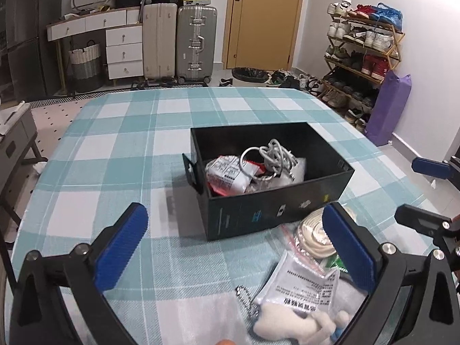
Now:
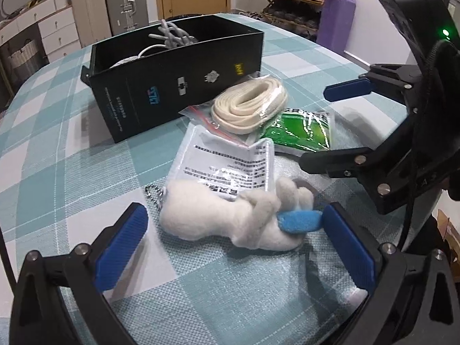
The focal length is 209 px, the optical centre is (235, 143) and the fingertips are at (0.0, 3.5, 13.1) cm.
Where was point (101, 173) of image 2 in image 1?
[194, 269]
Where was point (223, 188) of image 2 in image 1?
[300, 303]
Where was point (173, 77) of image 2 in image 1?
[278, 204]
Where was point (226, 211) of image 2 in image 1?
[300, 328]
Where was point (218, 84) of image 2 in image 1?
[307, 208]
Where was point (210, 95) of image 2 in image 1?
[297, 216]
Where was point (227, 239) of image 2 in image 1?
[296, 340]
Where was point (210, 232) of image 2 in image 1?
[286, 337]
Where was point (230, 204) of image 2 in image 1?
[303, 321]
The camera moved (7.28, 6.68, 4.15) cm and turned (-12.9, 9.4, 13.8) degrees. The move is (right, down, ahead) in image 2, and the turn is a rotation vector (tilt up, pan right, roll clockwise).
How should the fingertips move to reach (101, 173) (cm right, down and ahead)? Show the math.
Same point in image 1: (194, 269)
Lens distortion: too large to triangulate
Depth by eye ≈ 15.5 cm
Right of the camera ≈ -11.8 cm
Down from the camera ≈ 2.7 cm
Offset = (right, down, depth) - fingertips = (-11.8, 2.7, 15.5) - (0.0, 3.5, 13.1) = (-11.8, -0.8, 2.4) cm
Would closing now pinch that exact spot? no
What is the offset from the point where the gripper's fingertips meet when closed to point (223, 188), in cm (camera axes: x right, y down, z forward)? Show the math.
Same point in image 1: (300, 303)
Lens distortion: too large to triangulate
Depth by eye ≈ 14.5 cm
Right of the camera = (x - centre x) · depth / focal length = (223 - 235) · 14.5 / 209 = -0.8 cm
Down from the camera = (y - centre y) · depth / focal length = (188 - 143) · 14.5 / 209 = 3.1 cm
Offset = (right, down, depth) - fingertips = (-0.8, 3.1, 14.5) - (0.0, 3.5, 13.1) = (-0.8, -0.4, 1.4) cm
Would closing now pinch that exact spot? maybe
